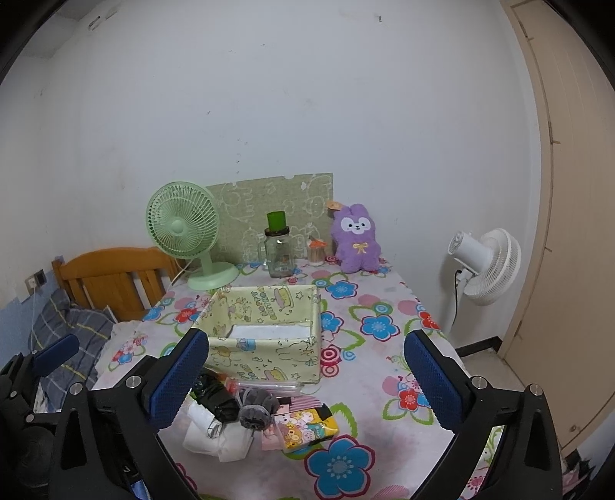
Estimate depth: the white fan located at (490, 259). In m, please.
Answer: approximately 0.624 m
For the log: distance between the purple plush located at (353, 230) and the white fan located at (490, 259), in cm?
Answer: approximately 49.5 cm
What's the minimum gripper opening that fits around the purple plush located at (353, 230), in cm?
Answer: approximately 11.8 cm
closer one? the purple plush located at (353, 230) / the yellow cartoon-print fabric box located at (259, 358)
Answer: the yellow cartoon-print fabric box
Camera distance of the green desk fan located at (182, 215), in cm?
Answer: approximately 52.6 cm
